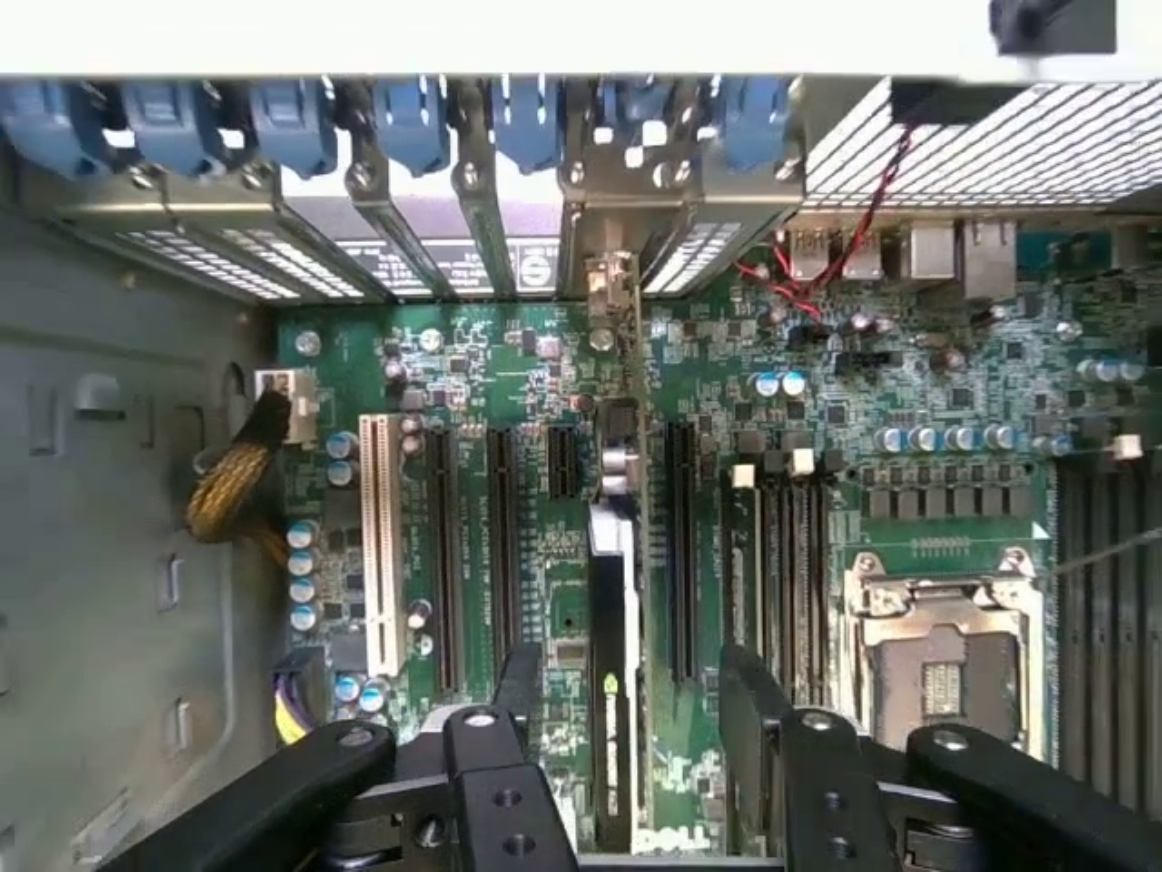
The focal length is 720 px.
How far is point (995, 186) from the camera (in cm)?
19.7
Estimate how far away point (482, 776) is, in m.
0.094
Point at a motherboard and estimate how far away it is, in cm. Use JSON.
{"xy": [832, 482], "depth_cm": 23.8}
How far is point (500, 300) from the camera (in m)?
0.241
